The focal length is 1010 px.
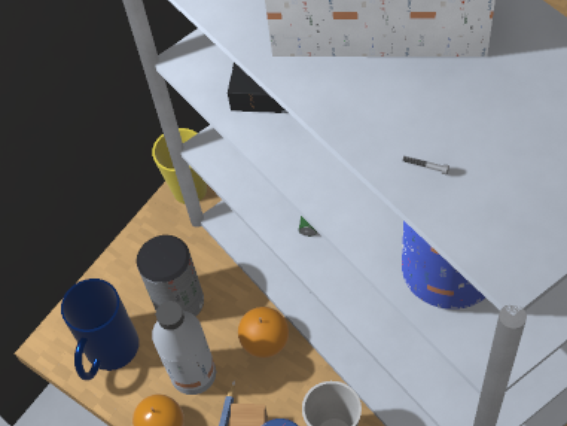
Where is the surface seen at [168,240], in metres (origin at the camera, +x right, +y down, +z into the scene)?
(-0.139, 0.033, 1.214)

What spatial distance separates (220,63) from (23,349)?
0.481 m

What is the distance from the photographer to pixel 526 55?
0.843 metres

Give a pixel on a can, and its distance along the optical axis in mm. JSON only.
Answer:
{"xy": [170, 273], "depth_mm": 1190}

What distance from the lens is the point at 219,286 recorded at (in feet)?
4.311

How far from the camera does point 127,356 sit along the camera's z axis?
4.106 ft

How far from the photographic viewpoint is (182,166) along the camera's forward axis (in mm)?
1245

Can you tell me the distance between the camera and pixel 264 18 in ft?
2.923

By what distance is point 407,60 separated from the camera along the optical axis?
0.852 meters

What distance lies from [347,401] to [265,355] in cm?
12.6

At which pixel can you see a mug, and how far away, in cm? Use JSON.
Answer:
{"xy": [106, 340], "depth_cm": 119.2}

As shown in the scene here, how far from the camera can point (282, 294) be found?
129.1cm

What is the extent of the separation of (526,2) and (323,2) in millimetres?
184

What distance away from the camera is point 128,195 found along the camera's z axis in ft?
6.753

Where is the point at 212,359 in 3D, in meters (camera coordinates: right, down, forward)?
(-0.087, 0.179, 1.218)

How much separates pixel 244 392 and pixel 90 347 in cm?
19.8

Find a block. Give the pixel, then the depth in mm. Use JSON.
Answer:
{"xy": [246, 423], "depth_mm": 1168}
